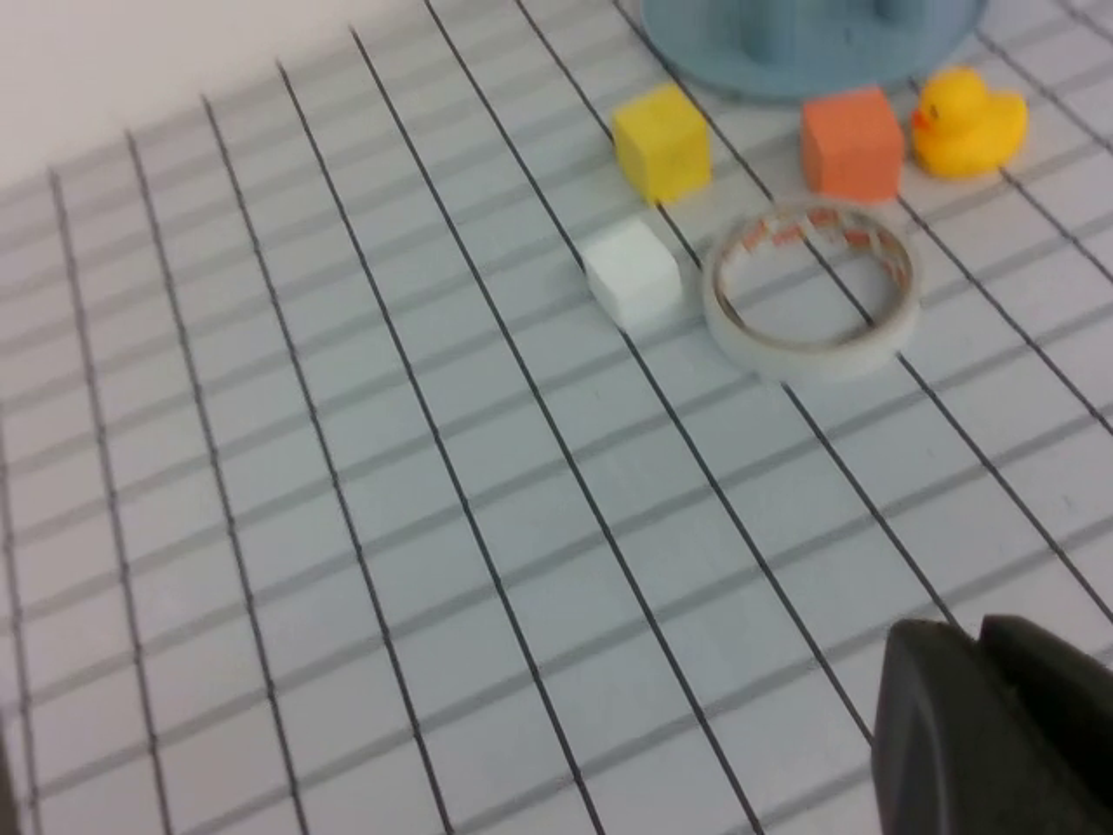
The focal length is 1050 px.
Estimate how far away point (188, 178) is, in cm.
60.5
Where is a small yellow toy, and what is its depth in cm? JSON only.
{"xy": [663, 143], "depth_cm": 50.0}
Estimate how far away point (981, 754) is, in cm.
8.6
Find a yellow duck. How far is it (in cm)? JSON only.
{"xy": [967, 129], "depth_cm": 48.3}
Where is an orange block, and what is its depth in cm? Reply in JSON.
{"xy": [853, 138], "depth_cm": 47.8}
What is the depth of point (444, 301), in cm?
51.7
